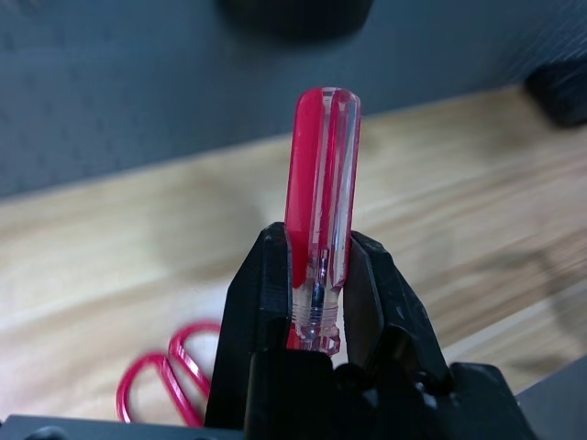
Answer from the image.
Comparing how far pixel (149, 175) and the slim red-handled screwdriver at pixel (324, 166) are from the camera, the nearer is the slim red-handled screwdriver at pixel (324, 166).
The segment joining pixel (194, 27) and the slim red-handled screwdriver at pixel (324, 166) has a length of 0.177 m.
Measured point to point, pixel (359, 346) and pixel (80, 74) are 0.228 m apart.
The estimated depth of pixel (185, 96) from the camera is 0.271 m.
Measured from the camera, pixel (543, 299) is 0.301 m away.
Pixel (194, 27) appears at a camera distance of 0.229 m.
